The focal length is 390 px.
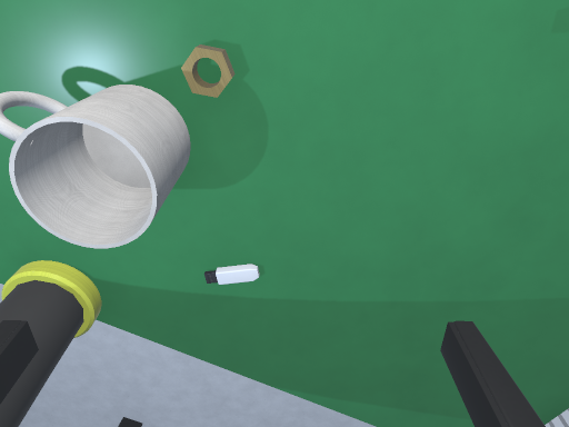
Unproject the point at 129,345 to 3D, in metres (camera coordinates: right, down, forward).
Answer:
(-0.627, 0.533, 1.598)

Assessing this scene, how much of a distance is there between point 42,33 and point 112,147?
92mm

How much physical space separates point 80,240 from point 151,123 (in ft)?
0.30

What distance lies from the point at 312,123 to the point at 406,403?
36.8 centimetres

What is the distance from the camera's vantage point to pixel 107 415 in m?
1.82

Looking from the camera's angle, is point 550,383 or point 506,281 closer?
point 506,281

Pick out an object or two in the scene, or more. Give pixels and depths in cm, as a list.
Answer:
- nut [195,76]: 29.1 cm
- mug [96,166]: 33.3 cm
- plug [232,274]: 38.0 cm

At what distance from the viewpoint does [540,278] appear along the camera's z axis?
389 millimetres

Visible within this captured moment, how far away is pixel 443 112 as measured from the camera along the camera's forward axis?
0.31 meters

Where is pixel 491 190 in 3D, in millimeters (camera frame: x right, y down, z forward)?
(181, -20, 345)

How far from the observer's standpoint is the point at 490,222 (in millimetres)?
360

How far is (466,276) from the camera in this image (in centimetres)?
39.0

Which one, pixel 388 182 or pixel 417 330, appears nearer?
pixel 388 182

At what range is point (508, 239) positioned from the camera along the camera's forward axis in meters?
0.37

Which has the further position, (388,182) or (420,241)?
(420,241)

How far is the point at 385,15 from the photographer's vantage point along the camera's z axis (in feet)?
0.92

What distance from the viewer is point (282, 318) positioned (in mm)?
420

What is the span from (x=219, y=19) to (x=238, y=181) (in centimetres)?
12.7
